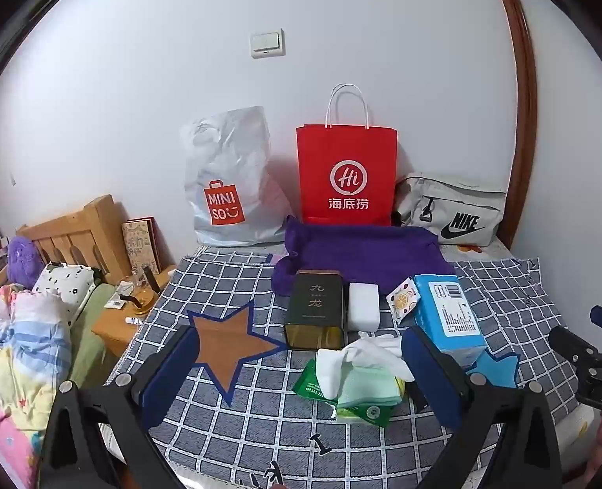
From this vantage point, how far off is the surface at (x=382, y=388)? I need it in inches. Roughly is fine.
Around 9 inches

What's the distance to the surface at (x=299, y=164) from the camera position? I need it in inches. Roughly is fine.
Around 21 inches

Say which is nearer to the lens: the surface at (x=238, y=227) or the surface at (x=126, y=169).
The surface at (x=238, y=227)

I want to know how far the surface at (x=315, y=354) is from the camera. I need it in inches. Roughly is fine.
Around 13 inches

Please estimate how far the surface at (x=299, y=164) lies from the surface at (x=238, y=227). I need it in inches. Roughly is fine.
Around 8 inches

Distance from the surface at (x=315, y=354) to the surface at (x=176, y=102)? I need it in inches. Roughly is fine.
Around 29 inches

